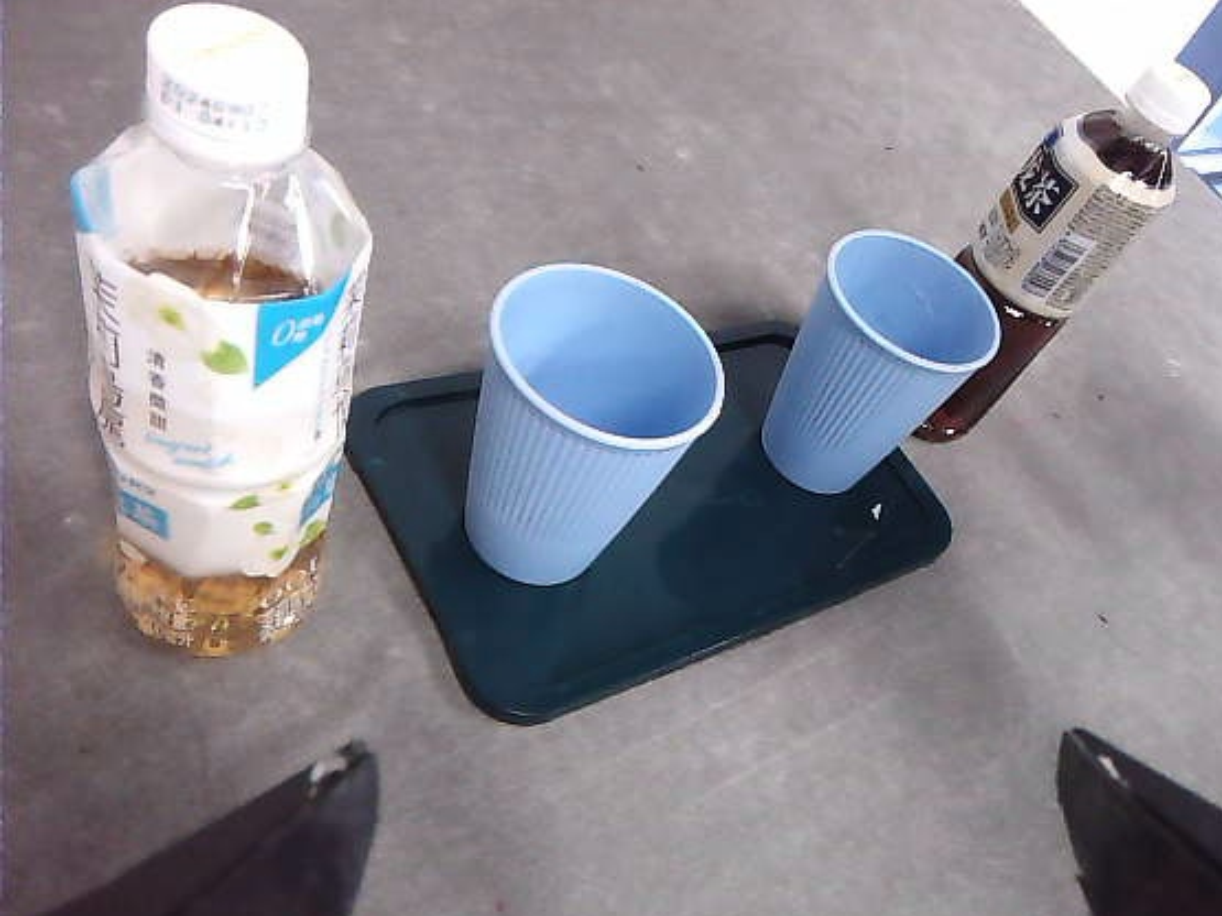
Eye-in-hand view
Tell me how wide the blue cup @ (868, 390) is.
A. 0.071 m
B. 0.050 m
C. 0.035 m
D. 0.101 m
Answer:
A
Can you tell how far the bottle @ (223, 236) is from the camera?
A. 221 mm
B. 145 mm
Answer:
A
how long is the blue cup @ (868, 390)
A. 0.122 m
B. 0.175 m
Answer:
A
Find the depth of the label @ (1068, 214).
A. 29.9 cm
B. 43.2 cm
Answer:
B
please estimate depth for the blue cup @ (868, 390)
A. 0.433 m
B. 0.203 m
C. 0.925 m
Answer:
A
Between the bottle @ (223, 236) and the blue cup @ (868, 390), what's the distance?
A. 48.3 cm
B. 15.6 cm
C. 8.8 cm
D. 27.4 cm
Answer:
D
